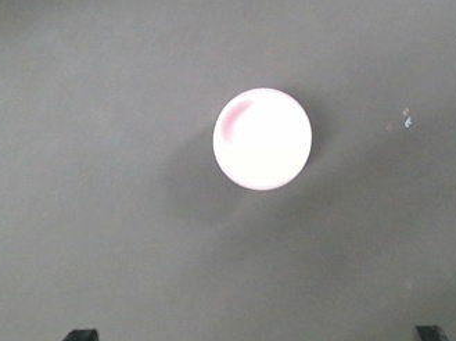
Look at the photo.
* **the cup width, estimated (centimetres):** 8
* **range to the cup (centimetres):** 45
